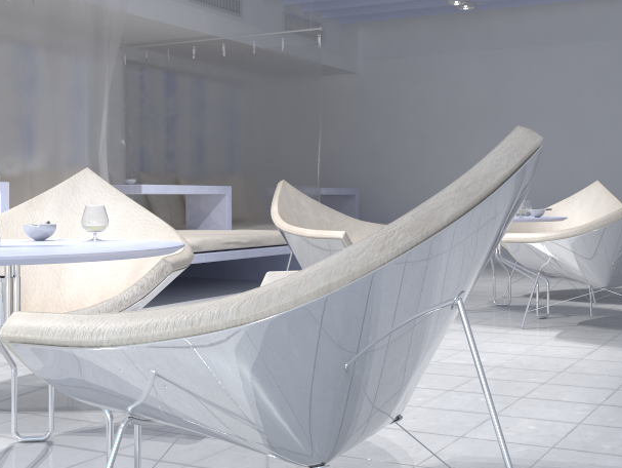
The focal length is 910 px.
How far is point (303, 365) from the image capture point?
133 centimetres

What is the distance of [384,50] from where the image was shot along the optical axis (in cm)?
958

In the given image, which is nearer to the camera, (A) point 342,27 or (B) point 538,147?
(B) point 538,147

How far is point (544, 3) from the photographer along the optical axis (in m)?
8.23

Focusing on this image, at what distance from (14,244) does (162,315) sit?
106cm

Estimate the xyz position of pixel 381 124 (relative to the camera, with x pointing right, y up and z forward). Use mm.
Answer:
(754, 1164, 9628)

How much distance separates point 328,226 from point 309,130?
1684 mm

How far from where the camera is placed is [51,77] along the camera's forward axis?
17.8 ft

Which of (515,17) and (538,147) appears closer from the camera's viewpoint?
(538,147)

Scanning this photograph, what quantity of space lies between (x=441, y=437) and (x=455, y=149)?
23.0ft

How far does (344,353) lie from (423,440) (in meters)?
1.15

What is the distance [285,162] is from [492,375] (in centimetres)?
419

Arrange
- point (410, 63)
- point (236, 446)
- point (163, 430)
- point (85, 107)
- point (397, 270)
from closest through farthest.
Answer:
point (397, 270)
point (236, 446)
point (163, 430)
point (85, 107)
point (410, 63)

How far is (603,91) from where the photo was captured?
27.6 ft

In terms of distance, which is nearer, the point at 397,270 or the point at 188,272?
the point at 397,270

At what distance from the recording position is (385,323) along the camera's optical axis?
1.38 metres

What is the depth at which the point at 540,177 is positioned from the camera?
28.7 feet

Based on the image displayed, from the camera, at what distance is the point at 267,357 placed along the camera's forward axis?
51.2 inches

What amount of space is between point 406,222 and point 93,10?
4.32m

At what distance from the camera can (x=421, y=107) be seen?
938 centimetres

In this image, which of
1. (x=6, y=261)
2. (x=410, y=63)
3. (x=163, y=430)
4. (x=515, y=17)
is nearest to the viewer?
(x=6, y=261)

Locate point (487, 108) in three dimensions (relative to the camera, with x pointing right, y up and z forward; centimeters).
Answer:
(178, 127, 901)

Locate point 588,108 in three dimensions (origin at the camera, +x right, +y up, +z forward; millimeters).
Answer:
(2658, 1200, 8481)
